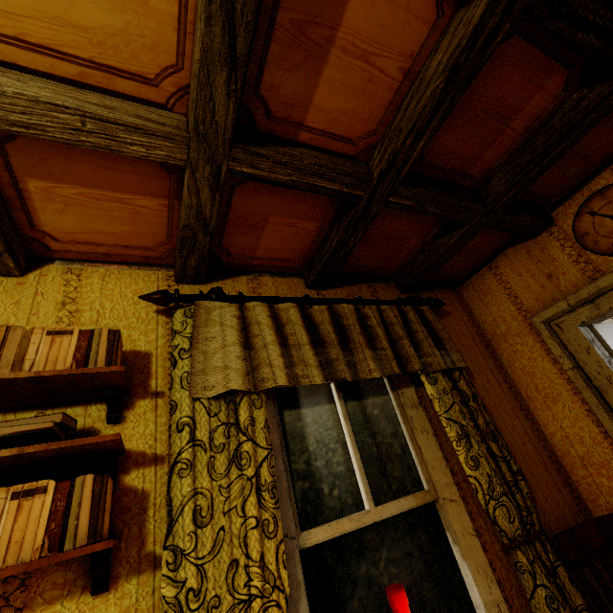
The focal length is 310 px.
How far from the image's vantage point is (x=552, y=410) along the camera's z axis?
2207mm

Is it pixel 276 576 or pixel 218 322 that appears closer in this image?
pixel 276 576

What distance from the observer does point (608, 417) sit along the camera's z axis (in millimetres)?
1894

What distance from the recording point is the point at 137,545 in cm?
112

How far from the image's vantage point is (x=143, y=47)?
3.21 ft

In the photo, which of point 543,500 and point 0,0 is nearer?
point 0,0

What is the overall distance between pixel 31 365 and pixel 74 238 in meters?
0.71

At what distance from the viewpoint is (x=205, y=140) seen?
1145 mm

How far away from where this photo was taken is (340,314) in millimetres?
1850

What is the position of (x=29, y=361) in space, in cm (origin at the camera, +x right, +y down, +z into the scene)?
(-100, 20, 110)

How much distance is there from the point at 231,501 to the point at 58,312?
1.17 metres

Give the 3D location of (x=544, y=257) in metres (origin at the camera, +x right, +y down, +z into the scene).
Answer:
(1.76, -0.36, 2.26)

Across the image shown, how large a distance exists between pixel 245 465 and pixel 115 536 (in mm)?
502

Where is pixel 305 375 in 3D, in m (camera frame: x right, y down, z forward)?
(-0.01, 0.34, 1.52)

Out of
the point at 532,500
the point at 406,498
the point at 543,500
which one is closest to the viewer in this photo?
the point at 406,498

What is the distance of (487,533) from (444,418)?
24.0 inches

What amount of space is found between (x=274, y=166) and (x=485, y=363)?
2.19 m

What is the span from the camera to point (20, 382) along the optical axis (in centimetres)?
106

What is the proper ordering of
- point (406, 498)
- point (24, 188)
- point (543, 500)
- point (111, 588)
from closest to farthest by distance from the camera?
point (111, 588) < point (24, 188) < point (406, 498) < point (543, 500)

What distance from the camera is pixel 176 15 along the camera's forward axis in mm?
937

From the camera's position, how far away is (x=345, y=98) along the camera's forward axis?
1.25 metres

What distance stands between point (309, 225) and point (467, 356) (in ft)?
5.35

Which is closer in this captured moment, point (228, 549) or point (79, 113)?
point (79, 113)
